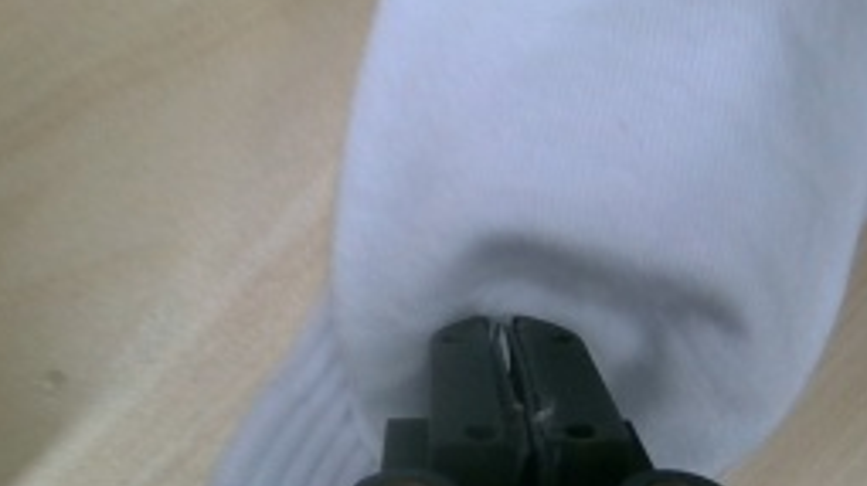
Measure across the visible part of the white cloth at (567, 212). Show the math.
Real size ~ 7.3 cm
Endpoints: (353, 141), (836, 302)
Apparent size = sqrt((836 - 353)**2 + (302 - 141)**2) = 509 px
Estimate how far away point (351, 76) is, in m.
0.133
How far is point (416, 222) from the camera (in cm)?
9.6
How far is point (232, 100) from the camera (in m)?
0.129
